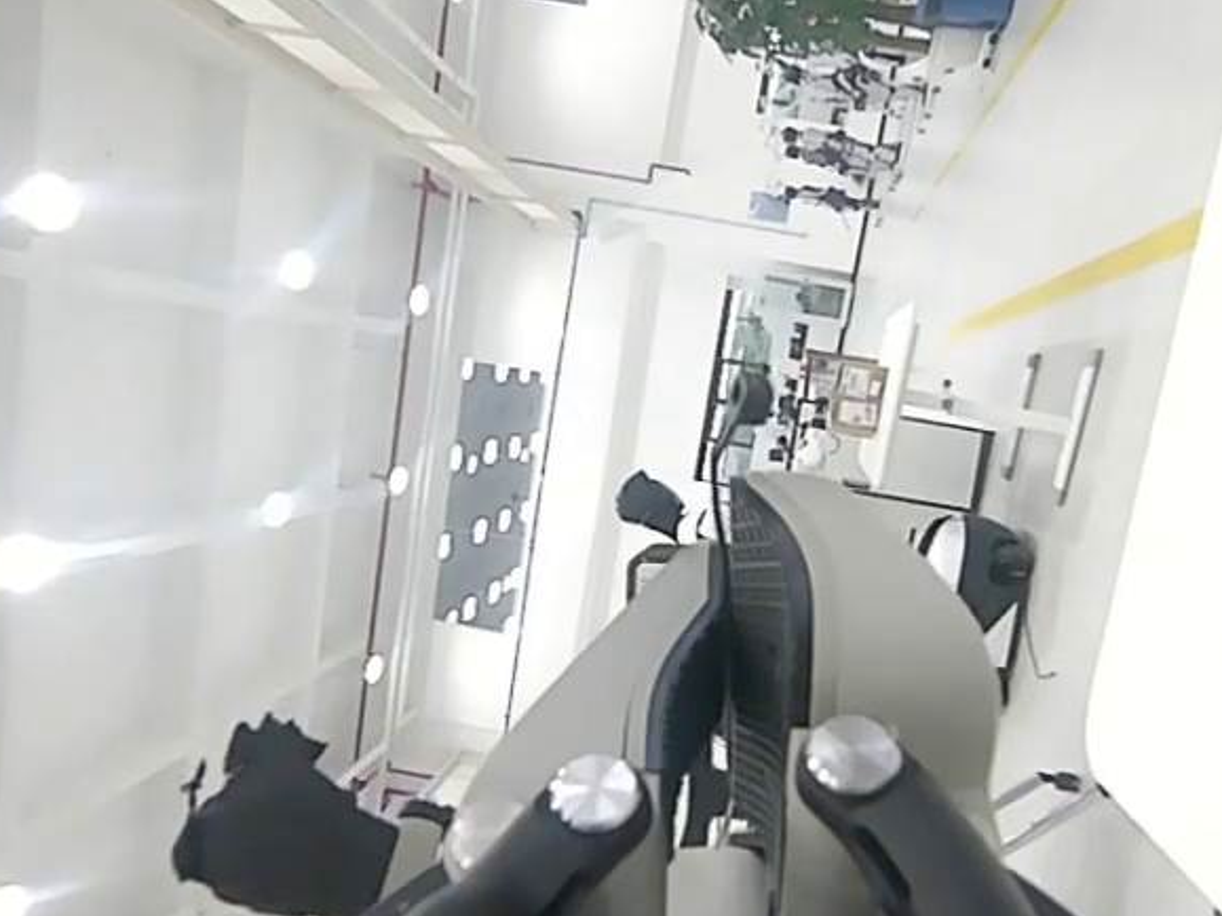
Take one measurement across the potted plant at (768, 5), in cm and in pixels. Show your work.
True size: about 103.1 cm
Endpoints: (693, 9), (887, 0)
Size in pixels = sqrt((887 - 693)^2 + (9 - 0)^2) = 194 px
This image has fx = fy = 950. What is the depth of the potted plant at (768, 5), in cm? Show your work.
Distance = focal length * true size / size in pixels = 950 * 103.1 / 194 = 504.9 cm
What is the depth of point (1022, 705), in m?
2.85
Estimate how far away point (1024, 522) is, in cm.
310.5
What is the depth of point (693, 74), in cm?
710.8
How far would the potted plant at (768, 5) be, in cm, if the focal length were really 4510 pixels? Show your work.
Distance = focal length * true size / size in pixels = 4510 * 103.1 / 194 = 2396.8 cm
